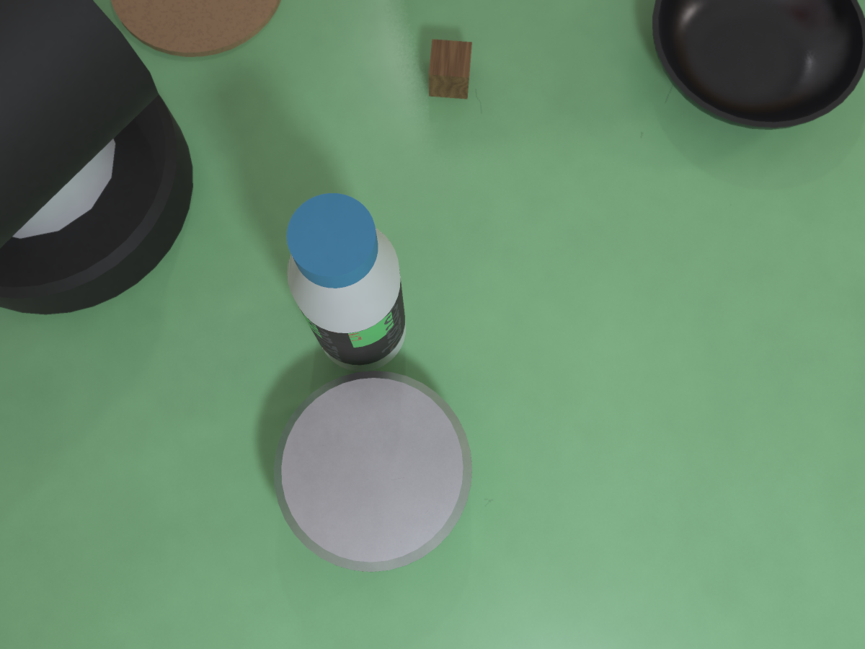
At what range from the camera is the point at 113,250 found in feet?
1.19

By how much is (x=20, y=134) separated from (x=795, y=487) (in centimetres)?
35.9

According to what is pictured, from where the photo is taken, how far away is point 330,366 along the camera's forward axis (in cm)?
38.4

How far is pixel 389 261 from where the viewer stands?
0.972 ft

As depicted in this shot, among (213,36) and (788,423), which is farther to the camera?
(213,36)

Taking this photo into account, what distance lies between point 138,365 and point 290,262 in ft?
0.42

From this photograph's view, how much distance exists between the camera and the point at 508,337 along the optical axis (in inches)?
15.29

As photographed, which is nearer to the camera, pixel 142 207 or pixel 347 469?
pixel 347 469

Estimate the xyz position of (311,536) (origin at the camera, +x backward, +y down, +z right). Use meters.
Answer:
(-0.330, 0.088, -0.050)

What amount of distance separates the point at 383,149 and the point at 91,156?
14.4 cm

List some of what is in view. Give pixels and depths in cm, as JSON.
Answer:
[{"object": "can", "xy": [373, 471], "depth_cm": 33.7}, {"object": "bowl", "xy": [761, 57], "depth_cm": 42.4}]

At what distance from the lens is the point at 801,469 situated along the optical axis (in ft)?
1.22

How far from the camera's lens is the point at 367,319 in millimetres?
301

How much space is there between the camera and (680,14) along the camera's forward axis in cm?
42.4

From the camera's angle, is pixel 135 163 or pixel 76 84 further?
pixel 135 163

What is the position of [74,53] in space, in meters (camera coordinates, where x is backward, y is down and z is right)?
(-0.293, -0.099, -0.131)

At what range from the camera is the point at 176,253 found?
399mm

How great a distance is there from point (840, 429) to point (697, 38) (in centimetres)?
21.5
